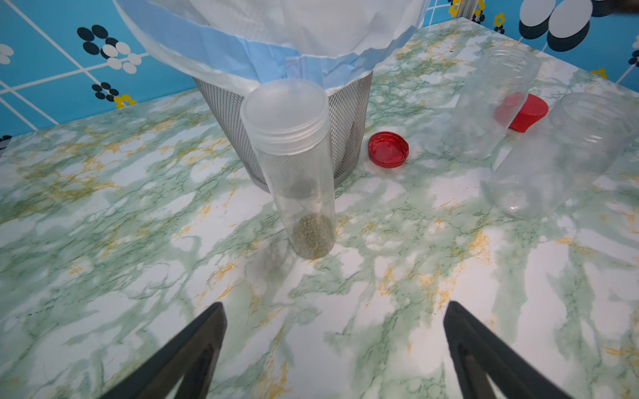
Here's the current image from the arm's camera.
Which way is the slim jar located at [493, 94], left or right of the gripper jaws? Right
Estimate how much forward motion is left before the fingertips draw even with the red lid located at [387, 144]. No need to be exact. 30 cm
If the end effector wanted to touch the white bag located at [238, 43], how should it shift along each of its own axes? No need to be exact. Left 6 cm; up 10 cm; forward 11 cm
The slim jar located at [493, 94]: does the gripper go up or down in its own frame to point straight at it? Up
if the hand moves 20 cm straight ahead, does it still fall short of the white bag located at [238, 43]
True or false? False
